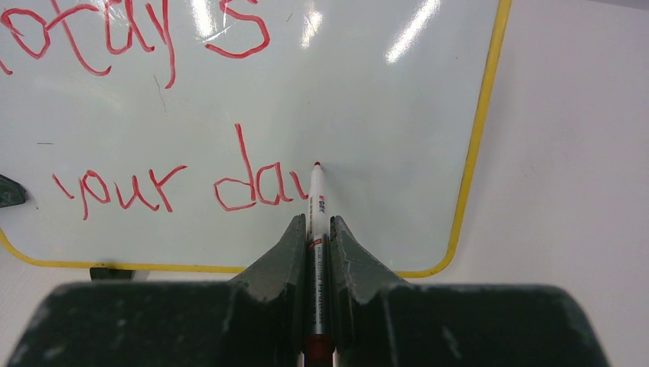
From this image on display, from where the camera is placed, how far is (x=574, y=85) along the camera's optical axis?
0.362 m

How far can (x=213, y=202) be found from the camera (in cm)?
22.8

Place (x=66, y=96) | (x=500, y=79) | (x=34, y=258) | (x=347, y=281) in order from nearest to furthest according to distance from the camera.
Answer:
(x=347, y=281) → (x=66, y=96) → (x=34, y=258) → (x=500, y=79)

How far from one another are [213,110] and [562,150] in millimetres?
332

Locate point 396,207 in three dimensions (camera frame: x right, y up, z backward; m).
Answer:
(0.049, -0.015, -0.222)

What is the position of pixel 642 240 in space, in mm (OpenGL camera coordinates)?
(281, -49, -289)

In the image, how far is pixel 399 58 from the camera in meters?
0.179

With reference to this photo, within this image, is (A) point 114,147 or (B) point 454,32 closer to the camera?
(B) point 454,32

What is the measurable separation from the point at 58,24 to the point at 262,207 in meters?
0.154

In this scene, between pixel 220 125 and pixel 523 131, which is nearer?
pixel 220 125

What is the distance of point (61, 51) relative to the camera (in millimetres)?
186

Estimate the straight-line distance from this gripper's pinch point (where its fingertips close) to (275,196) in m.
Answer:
0.080

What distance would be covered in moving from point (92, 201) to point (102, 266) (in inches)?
2.38

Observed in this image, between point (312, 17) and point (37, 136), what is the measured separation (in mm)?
192

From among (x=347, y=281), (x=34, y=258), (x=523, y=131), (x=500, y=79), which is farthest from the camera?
(x=500, y=79)

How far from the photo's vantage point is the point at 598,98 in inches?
13.93

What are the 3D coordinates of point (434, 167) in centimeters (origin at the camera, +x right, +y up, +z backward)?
(7.0, 1.1, -20.7)

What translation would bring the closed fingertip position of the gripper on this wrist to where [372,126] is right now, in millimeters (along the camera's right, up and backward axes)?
(31, 52, -48)

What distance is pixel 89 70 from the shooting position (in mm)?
191

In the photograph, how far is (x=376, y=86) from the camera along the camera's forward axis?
18.7 centimetres

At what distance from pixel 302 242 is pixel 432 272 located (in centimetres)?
16.8

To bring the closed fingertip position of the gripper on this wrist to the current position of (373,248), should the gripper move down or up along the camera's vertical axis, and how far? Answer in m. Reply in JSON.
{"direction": "down", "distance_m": 0.030}

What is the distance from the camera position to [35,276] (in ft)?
0.943

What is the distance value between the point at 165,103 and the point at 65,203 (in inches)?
4.58

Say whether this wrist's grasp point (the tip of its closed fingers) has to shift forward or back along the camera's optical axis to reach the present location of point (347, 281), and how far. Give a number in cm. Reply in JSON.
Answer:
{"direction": "back", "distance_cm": 7.2}

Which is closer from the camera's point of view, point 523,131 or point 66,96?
point 66,96

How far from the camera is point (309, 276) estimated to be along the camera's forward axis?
4.07 inches
